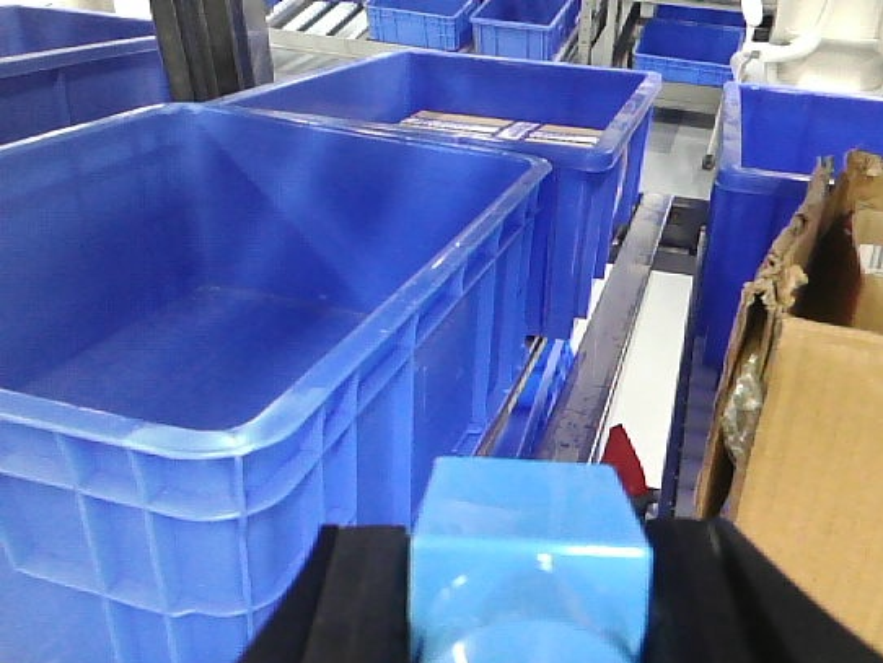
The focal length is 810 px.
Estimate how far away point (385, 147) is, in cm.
63.7
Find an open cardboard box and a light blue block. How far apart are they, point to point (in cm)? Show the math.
Open cardboard box: pixel (882, 471), depth ≈ 30.8 cm
Light blue block: pixel (531, 588), depth ≈ 9.7 cm
Gap in the image plane ≈ 13.7 cm
Depth gap = 30.8 − 9.7 = 21.1 cm
Total distance = √(gap in the image plane² + depth gap²) = √(13.7² + 21.1²) = 25.2 cm
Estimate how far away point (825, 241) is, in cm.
51.8
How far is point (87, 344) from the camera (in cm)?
61.1
